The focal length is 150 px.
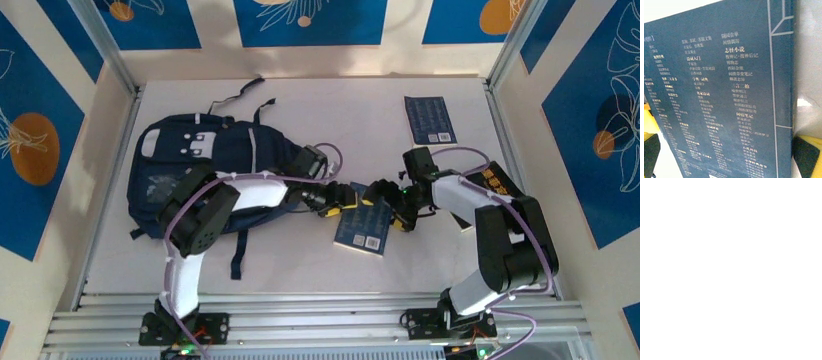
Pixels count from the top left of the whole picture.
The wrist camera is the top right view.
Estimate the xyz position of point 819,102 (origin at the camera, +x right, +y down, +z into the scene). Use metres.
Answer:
(0.043, 0.007, 0.076)

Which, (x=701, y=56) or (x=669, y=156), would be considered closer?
(x=701, y=56)

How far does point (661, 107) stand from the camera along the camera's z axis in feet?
0.43

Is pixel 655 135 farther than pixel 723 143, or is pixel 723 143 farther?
pixel 723 143

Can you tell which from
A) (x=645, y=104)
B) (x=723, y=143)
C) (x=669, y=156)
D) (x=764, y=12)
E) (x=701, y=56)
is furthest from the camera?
(x=669, y=156)

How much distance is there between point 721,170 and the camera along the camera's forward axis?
13.6 centimetres

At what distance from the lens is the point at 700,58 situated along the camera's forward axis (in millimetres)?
85

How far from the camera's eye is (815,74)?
7.0 centimetres

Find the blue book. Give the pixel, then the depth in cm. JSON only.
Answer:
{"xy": [718, 96], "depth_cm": 9.3}

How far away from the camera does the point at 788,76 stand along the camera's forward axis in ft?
0.23

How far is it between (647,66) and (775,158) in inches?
4.62

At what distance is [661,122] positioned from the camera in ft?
0.48

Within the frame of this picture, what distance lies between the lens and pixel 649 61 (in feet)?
0.36

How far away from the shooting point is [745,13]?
66mm

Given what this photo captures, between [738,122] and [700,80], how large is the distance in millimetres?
37

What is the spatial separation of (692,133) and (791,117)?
88 mm

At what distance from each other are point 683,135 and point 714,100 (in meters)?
0.07

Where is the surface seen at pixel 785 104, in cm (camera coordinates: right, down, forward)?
(2.7, 0.8, 7.7)
